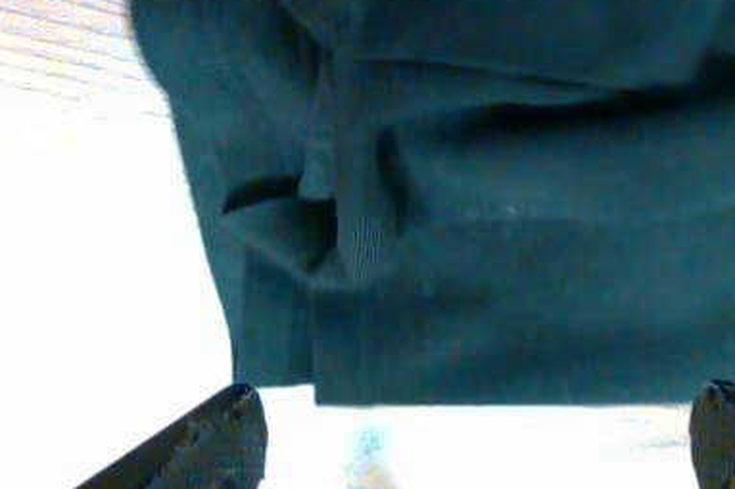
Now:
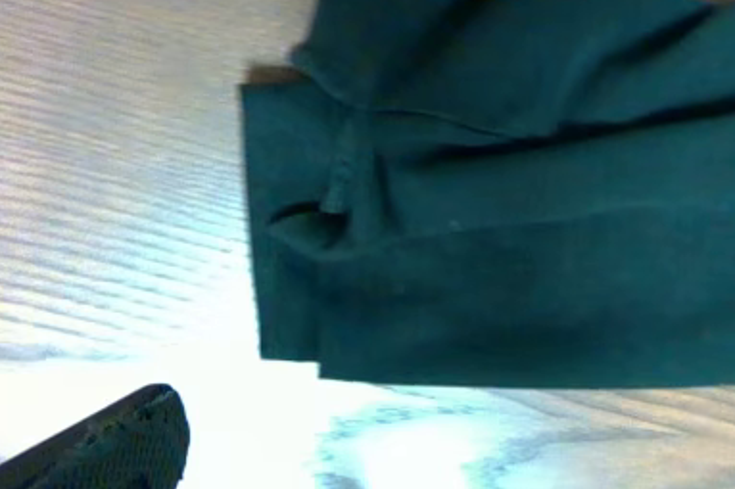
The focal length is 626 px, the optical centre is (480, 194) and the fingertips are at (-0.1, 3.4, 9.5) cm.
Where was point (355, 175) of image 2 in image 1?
[347, 150]
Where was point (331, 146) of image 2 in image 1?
[302, 101]
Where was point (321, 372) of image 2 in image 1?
[319, 398]
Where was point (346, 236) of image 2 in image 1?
[336, 252]
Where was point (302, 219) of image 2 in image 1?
[271, 210]
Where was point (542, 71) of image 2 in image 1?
out of view
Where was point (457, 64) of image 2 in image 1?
out of view
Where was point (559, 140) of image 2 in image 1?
[699, 95]
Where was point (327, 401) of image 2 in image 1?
[331, 428]
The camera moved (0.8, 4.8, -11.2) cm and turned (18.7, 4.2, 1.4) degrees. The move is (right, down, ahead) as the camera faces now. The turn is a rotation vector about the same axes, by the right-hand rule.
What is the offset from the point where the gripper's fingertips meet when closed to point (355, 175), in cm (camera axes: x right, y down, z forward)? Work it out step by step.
Same point in image 1: (347, 150)
Lens distortion: small
With the camera's turn undone = (347, 150) rotated by (-18.7, -4.2, -1.4) degrees = (294, 363)
Shift in y = 363 - 175 = 188 px
Pixels from centre = 363 - 194 = 169 px
Depth = (focal length * move down - pixels from centre * move ahead) / shift = (626 * 4.8 - 169 * (-11.2)) / 188 = (3004.8 - (-1892.8)) / 188 = 4897.6 / 188 = 26.1 cm
Right of the camera = (x - centre x) * depth / focal length = (355 - 480) * 26.1 / 626 = -5.2 cm
Down from the camera = (y - centre y) * depth / focal length = (175 - 194) * 26.1 / 626 = -0.8 cm
Offset = (right, down, depth) - fingertips = (-5.2, -0.8, 26.1) - (-0.1, 3.4, 9.5) = (-5.1, -4.2, 16.6) cm
Is that point where the fingertips would close? no
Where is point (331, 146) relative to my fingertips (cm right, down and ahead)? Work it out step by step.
Same point in image 1: (302, 101)
Lens distortion: small
With the camera's turn undone = (302, 101) rotated by (-18.7, -4.2, -1.4) degrees = (250, 313)
Shift in y = 313 - 146 = 167 px
Pixels from centre = 313 - 194 = 119 px
Depth = (focal length * move down - pixels from centre * move ahead) / shift = (626 * 4.8 - 119 * (-11.2)) / 167 = (3004.8 - (-1332.8)) / 167 = 4337.6 / 167 = 26.0 cm
Right of the camera = (x - centre x) * depth / focal length = (331 - 480) * 26.0 / 626 = -6.2 cm
Down from the camera = (y - centre y) * depth / focal length = (146 - 194) * 26.0 / 626 = -2.0 cm
Offset = (right, down, depth) - fingertips = (-6.2, -2.0, 26.0) - (-0.1, 3.4, 9.5) = (-6.1, -5.4, 16.5) cm
Is that point where the fingertips would close? no
